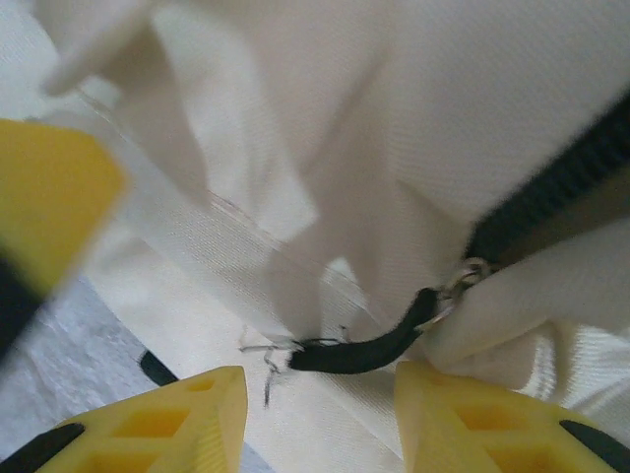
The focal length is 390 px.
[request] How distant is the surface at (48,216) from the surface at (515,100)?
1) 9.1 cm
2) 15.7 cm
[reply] 1
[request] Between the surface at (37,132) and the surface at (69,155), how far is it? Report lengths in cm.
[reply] 0.6 cm
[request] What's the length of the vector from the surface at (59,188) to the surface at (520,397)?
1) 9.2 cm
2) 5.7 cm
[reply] 1
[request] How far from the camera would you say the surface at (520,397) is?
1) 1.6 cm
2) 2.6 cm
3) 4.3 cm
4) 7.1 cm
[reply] 4
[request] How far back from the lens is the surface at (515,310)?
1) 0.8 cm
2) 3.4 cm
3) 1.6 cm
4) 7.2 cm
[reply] 4
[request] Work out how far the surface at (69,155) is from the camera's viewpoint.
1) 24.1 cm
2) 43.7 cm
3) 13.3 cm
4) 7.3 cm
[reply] 4
